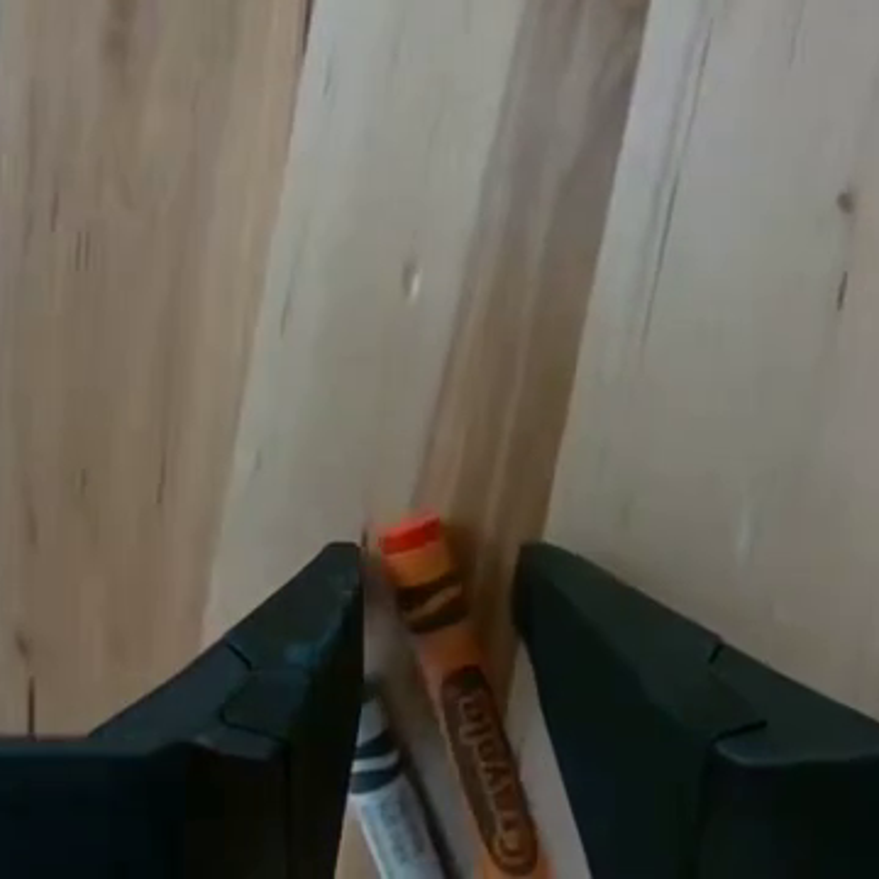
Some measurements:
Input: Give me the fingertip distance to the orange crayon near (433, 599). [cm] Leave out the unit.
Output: 0.9
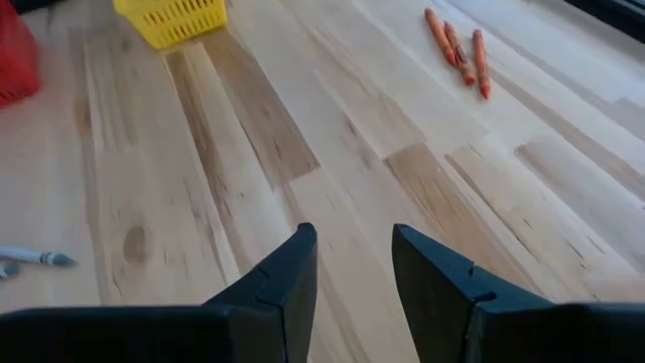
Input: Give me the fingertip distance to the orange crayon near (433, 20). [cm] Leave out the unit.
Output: 31.5
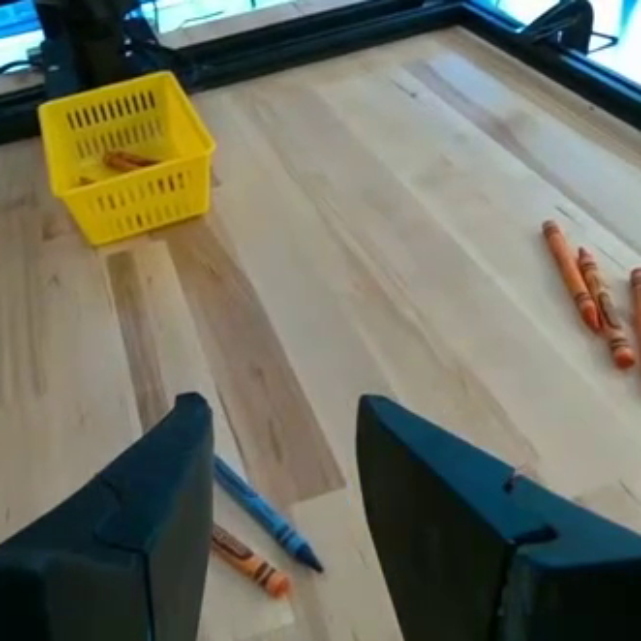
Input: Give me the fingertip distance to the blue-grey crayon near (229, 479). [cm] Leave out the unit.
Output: 20.2
